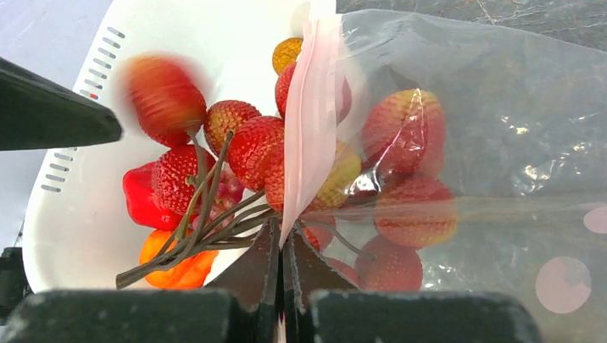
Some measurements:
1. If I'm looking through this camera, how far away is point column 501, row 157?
about 29.4 centimetres
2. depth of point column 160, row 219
about 37.4 centimetres
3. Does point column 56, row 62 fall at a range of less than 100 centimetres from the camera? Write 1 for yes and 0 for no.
1
